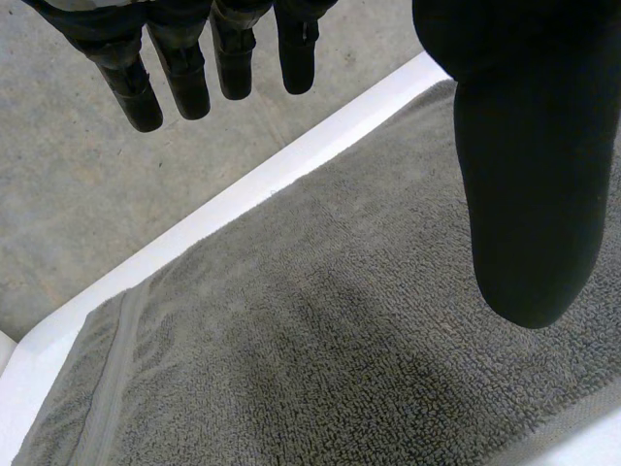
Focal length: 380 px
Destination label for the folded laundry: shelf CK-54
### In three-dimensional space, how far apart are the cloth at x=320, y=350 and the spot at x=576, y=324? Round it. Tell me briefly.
Around 13 cm, point to point.

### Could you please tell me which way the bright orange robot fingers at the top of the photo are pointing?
The robot fingers are black rather than bright orange, and they point downward in the photo.

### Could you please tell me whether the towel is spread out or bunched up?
The towel is spread out mostly flat.

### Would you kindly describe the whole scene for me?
A grey towel lies across a white surface, with a grey, concrete-like floor visible beyond its edge. Black fingers of a robot hand reach in from the top of the view, with a larger dark digit on the right.

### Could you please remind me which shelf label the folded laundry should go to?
The folded laundry should go to shelf CK-54.

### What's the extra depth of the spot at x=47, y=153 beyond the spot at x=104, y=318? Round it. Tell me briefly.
The spot at x=47, y=153 sits 14 cm further back.

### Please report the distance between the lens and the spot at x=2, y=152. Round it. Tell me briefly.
56 cm from the camera.

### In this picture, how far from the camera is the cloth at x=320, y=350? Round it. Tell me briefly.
I'd estimate 22 cm.

